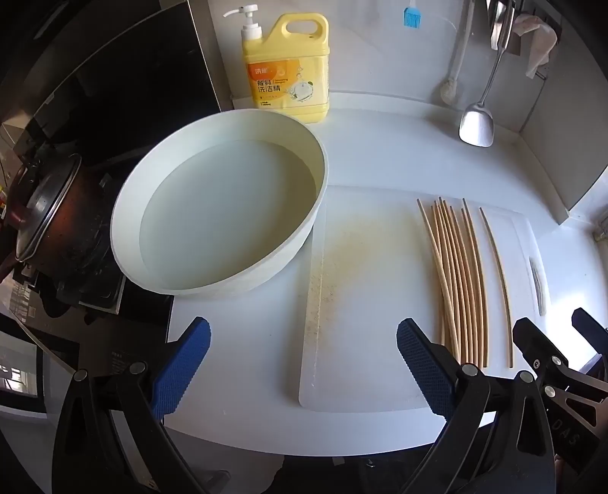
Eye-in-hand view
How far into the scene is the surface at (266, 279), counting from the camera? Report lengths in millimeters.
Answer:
Looks like 248 millimeters.
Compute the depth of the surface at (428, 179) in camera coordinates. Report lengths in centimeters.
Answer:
It's about 31.9 centimeters away.
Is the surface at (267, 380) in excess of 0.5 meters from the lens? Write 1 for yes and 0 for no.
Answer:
0
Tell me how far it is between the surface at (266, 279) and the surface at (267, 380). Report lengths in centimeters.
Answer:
Roughly 10.9 centimeters in a straight line.
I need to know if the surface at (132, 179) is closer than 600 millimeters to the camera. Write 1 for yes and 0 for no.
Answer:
1
